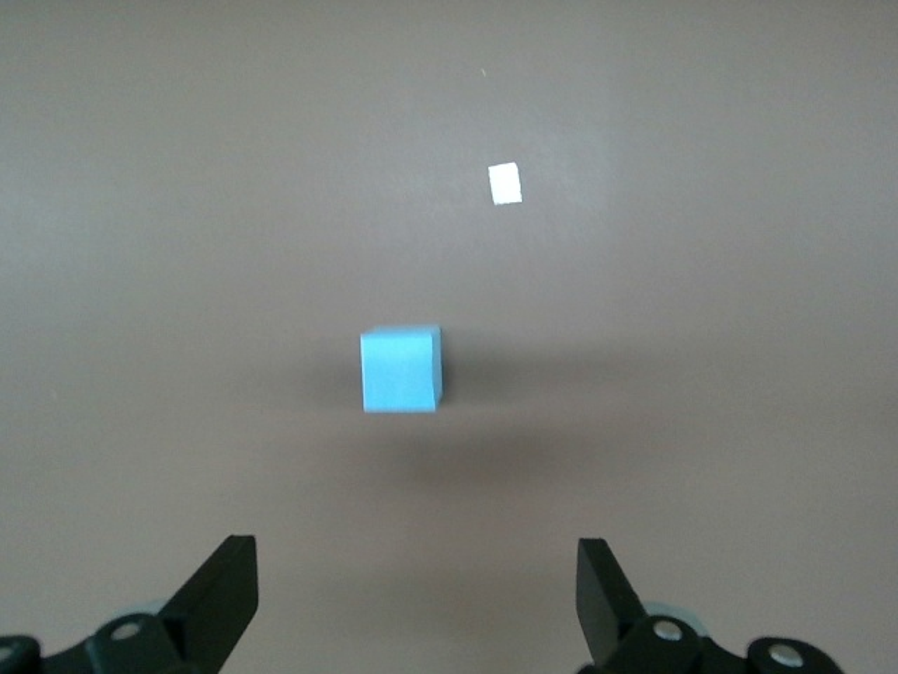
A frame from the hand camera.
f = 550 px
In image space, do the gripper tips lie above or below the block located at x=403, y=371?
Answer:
In the image, the gripper tips are below the block located at x=403, y=371.
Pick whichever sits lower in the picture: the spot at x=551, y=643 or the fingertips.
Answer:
In the picture, the spot at x=551, y=643 appears lower than the fingertips.
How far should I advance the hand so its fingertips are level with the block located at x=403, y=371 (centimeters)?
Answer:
About 26.6 centimeters along the axis.
